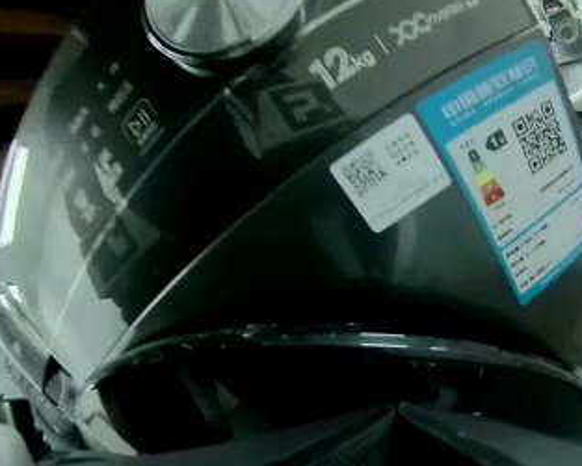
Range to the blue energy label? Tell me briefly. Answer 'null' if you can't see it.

About 9.3 cm from the camera.

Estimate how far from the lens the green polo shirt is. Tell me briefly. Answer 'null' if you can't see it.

null

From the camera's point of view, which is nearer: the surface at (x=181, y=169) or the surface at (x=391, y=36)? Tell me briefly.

Looks like the surface at (x=391, y=36).

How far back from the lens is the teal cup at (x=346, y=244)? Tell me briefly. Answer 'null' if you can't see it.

null

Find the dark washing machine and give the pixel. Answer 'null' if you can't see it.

(x=363, y=62)

